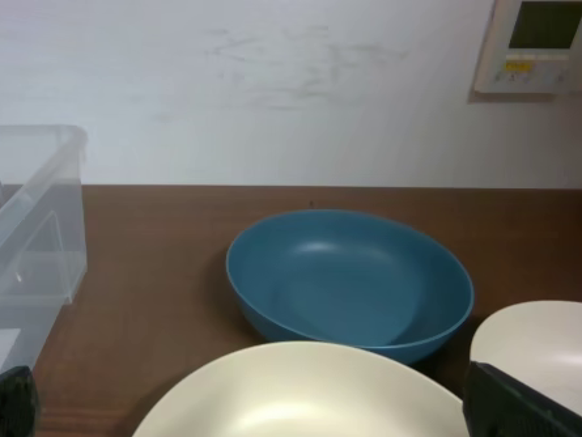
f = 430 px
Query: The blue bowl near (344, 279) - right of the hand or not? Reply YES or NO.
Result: YES.
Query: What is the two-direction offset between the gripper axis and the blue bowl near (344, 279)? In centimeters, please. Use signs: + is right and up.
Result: 10.0, -14.2
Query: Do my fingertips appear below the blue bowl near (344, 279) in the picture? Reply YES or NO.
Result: YES.
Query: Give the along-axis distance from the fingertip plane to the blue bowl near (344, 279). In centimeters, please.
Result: 29.0
